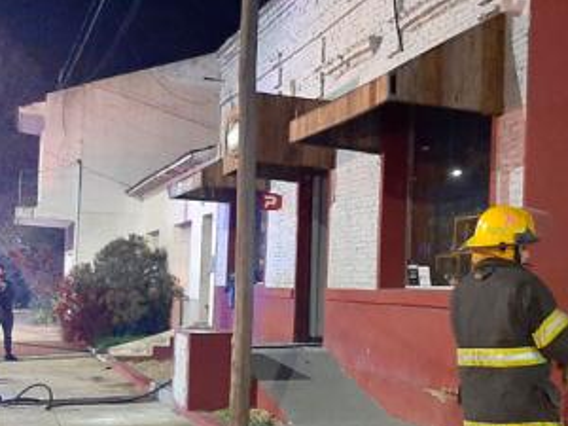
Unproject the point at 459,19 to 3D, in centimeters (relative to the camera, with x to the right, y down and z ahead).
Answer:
(181, -199, 872)

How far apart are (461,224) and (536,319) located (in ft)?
15.5

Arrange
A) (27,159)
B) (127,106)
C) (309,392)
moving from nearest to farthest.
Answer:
(309,392), (127,106), (27,159)

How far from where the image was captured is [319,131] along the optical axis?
8.67m

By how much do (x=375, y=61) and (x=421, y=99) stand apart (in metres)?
3.44

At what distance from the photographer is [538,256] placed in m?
6.96

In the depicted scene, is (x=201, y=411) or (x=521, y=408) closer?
(x=521, y=408)

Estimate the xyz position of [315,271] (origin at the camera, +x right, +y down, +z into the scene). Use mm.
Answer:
(470, 876, 12633)

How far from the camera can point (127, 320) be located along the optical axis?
61.1 ft

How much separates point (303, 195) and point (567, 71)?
6131 millimetres

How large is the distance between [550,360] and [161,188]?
66.5 feet

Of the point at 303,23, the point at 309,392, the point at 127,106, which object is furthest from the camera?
the point at 127,106

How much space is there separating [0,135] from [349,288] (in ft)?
92.5

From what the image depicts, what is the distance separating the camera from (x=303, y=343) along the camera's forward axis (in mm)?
11902

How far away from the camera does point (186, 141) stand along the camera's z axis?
89.4 feet

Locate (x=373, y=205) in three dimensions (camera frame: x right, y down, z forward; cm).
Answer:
(109, -9, 1019)

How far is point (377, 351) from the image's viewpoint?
9.14m

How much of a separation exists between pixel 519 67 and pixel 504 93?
0.27 m

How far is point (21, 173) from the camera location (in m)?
37.6

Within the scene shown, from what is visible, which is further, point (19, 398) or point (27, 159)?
point (27, 159)

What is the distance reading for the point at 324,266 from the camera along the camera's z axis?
12.4 m

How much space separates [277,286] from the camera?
13718 mm
